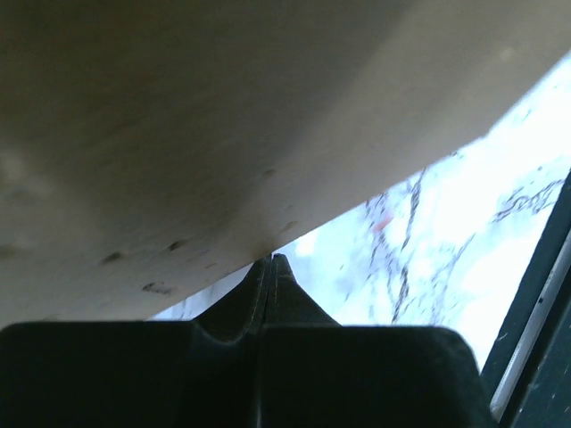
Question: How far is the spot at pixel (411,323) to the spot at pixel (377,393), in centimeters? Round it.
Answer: Best guess: 17 cm.

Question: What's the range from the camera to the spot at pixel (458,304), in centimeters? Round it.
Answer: Estimated at 19 cm.

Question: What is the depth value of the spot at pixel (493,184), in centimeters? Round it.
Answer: 17 cm, roughly.

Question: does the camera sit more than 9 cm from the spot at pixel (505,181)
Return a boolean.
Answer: True

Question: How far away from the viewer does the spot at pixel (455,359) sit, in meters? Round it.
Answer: Looks like 0.03 m.

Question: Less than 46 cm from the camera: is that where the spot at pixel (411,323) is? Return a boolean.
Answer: True

